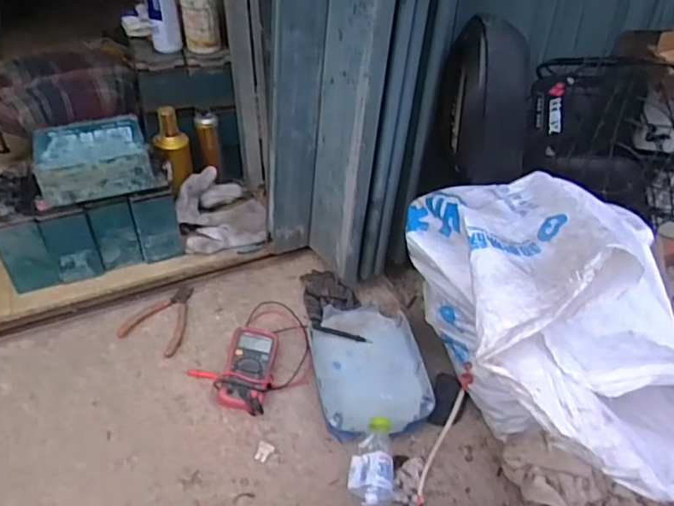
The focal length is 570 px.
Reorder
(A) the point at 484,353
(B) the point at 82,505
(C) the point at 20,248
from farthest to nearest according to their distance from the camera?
(C) the point at 20,248 → (B) the point at 82,505 → (A) the point at 484,353

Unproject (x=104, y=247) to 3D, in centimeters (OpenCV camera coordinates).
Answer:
(-43.4, -1.0, 108.2)

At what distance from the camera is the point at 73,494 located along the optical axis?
826 mm

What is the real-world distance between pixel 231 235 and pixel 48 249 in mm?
327

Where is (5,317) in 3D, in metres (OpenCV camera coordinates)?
(-0.582, 0.113, 1.024)

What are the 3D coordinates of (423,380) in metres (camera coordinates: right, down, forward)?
(0.142, 0.209, 0.928)

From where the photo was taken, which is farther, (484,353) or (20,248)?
(20,248)

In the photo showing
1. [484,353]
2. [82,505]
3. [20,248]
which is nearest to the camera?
[484,353]

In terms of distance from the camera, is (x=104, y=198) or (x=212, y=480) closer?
(x=212, y=480)

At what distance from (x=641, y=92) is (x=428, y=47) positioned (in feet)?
1.768

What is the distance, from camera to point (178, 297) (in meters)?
1.055

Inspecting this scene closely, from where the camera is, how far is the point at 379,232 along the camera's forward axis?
102.3cm

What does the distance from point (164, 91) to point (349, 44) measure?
1.704ft

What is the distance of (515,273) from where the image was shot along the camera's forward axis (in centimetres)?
64.1

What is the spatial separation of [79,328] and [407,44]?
72.5cm

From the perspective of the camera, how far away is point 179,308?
3.412ft

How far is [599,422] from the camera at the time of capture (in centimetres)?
56.8

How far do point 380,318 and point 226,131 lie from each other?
572mm

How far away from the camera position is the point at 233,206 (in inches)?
49.24

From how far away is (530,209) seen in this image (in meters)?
0.803

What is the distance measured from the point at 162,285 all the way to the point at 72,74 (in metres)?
0.522

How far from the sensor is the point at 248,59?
112.2 centimetres

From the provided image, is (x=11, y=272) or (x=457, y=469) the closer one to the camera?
(x=457, y=469)
